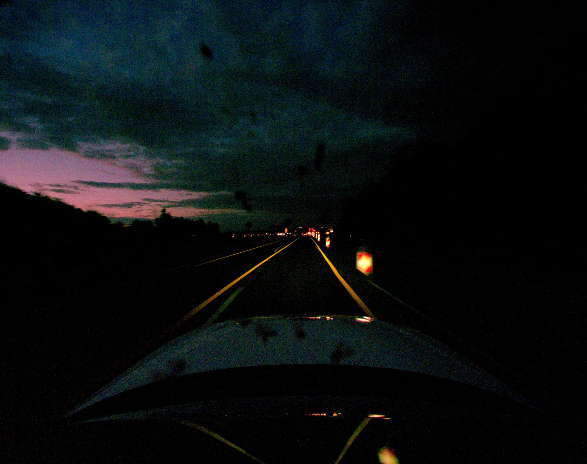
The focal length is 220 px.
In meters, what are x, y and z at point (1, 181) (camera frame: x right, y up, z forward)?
(-53.56, 8.77, 39.72)

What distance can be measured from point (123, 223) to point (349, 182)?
4873 centimetres

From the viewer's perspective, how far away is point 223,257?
14030mm

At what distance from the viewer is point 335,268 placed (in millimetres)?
9069

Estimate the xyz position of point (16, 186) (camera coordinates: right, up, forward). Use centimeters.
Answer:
(-5226, 810, 4078)

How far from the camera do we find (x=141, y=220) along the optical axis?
46555 mm

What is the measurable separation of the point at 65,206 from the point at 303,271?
66.2 meters

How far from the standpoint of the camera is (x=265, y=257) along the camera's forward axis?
536 inches

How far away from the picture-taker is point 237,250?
18.8 m

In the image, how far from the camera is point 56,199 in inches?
1835

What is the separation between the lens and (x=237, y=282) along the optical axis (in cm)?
672

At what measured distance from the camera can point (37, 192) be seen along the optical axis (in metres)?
45.1

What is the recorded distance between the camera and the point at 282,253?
16097 millimetres

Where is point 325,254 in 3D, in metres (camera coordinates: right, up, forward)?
(1.79, -1.56, 14.29)
